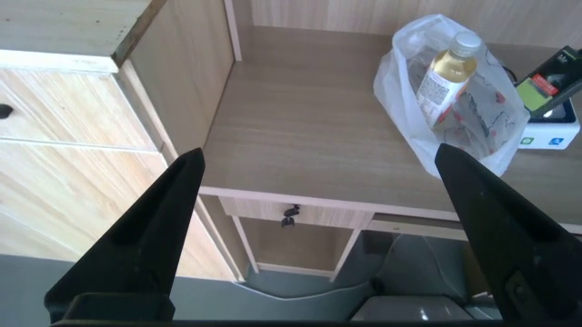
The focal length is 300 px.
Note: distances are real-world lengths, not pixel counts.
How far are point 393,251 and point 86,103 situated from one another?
3.465 feet

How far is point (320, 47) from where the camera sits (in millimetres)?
683

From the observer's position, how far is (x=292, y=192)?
475mm

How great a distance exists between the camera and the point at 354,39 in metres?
0.701

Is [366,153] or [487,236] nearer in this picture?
[487,236]

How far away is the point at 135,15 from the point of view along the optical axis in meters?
0.304

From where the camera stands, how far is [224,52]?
57.6cm

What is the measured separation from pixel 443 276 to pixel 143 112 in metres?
1.096

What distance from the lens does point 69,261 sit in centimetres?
107.2

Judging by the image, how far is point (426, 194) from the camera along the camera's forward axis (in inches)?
18.62

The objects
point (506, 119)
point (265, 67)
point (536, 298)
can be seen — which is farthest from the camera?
point (265, 67)

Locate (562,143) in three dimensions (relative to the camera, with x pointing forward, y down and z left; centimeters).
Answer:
(49.7, -4.2, -46.0)

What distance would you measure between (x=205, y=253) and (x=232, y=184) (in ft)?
1.113

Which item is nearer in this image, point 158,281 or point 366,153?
point 158,281

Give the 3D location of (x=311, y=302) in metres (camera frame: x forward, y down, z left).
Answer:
(1.019, 0.448, -0.084)

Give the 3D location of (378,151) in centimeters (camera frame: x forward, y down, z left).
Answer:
(52.1, -3.1, -15.8)

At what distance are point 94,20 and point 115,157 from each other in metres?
0.175

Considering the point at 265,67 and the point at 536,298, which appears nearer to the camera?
the point at 536,298

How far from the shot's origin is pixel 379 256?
109.5cm

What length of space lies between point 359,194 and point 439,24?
34.3cm

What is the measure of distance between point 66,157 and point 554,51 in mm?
978

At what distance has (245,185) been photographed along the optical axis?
1.580 ft

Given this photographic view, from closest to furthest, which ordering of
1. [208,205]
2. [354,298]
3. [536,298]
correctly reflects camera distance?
1. [536,298]
2. [208,205]
3. [354,298]
